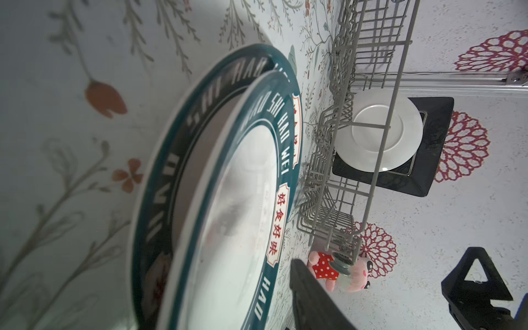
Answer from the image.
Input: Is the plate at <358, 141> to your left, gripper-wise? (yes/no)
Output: no
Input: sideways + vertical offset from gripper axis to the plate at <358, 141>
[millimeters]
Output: The in-plane displacement from the gripper axis to the plate at <358, 141> amounts to 242 millimeters right and 58 millimeters down.
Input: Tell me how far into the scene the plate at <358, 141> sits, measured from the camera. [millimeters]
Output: The plate at <358, 141> lies at roughly 416 millimeters from the camera.
